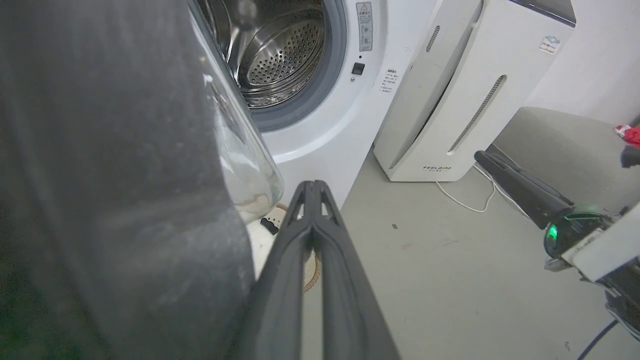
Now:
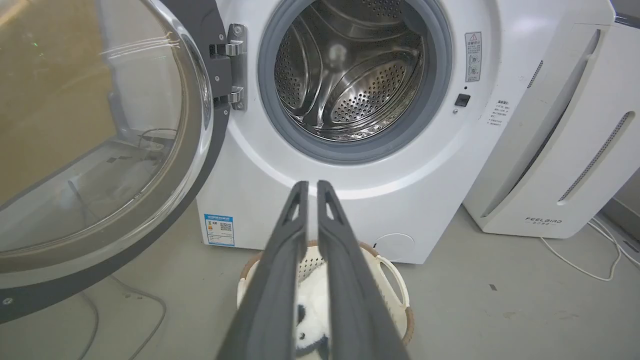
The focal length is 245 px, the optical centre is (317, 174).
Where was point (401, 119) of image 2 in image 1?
[309, 83]
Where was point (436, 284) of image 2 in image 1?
[349, 229]
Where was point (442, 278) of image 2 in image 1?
[354, 223]
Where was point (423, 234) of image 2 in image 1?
[335, 189]
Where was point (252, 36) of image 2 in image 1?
out of view
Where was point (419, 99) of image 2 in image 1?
[320, 66]
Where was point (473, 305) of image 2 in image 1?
[378, 242]
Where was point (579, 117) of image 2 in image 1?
[463, 81]
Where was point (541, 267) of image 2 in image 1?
[433, 205]
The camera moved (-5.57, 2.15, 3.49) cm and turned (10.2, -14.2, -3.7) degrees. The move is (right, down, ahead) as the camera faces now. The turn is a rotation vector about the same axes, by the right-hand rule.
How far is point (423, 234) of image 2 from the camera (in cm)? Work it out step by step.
In image 1: (335, 189)
Lens distortion: small
With the camera's turn undone = (335, 189) rotated by (-10.2, 14.2, 3.7) degrees = (397, 239)
Disparity in x = 397 - 423 = -26 px
Pixels from centre = 397 - 317 = 80 px
Depth = (focal length * move right - pixels from centre * move ahead) / disparity = (245 * (-5.57) - 80 * 3.49) / (-26) = (-1364.65 - 279.2) / (-26) = -1643.85 / (-26) = 63.2 cm
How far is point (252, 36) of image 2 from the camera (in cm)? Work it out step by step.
In image 1: out of view, so can't triangulate
Depth by eye: about 39.6 cm
